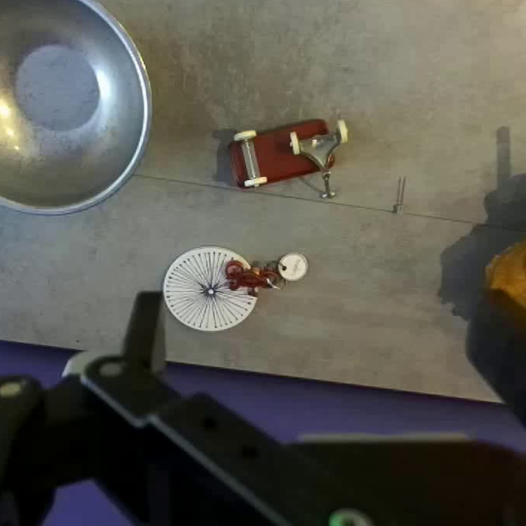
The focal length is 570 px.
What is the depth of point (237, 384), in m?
0.67
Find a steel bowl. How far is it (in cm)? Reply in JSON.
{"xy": [35, 94], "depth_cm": 54.8}
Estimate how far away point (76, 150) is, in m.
0.56
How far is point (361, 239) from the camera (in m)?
0.60
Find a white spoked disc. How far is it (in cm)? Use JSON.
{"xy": [205, 298], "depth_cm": 62.3}
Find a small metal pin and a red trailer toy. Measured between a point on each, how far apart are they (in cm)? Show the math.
Small metal pin: at (400, 196), depth ≈ 57.7 cm
Red trailer toy: at (277, 155), depth ≈ 53.8 cm
Difference across the image ≈ 13.5 cm
Depth difference = 57.7 − 53.8 = 3.9 cm
Distance = √(difference across the image² + depth difference²) = √(13.5² + 3.9²) = 14.1 cm
